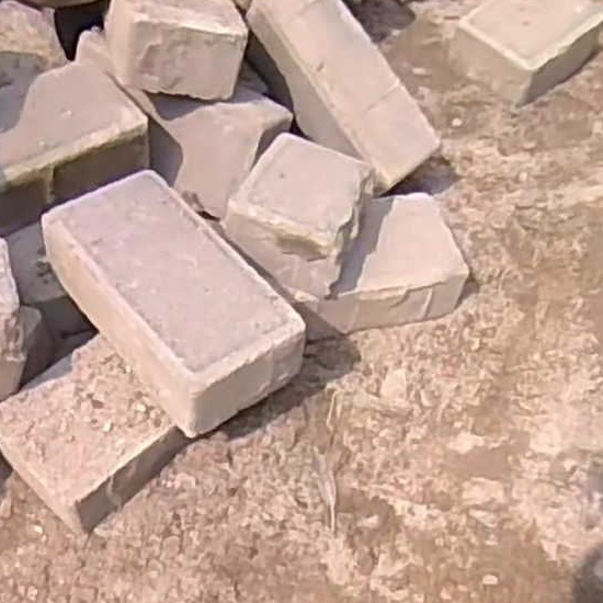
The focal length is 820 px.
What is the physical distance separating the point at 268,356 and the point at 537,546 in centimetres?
25.6

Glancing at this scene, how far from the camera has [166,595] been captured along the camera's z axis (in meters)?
0.572

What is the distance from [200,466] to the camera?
2.061 feet

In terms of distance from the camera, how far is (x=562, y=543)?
0.629 m

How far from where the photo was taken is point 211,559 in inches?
23.51

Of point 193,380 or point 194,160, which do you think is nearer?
point 193,380

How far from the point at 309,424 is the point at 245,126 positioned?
0.267 metres

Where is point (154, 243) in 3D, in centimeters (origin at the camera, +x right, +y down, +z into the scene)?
(-11.3, -4.2, 62.7)

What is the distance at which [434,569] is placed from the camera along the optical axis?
61.3cm

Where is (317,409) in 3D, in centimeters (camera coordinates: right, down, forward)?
(1.2, 9.1, 68.1)

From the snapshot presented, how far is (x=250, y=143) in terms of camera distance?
74.4 centimetres

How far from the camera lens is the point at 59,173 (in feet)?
2.273

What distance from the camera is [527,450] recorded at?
68.3cm

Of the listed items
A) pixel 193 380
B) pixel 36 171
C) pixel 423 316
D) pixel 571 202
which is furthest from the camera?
pixel 571 202

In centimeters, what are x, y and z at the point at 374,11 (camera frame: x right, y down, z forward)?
(7.9, -32.5, 100.2)

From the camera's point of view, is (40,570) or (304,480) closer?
(40,570)

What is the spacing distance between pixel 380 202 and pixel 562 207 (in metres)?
0.202

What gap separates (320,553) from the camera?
2.005 feet

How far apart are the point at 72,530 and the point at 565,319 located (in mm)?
469

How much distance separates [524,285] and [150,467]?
393 millimetres

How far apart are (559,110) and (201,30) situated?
0.420 m

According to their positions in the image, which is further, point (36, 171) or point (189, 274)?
point (36, 171)

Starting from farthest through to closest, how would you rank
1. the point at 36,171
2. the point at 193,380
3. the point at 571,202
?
the point at 571,202 > the point at 36,171 > the point at 193,380
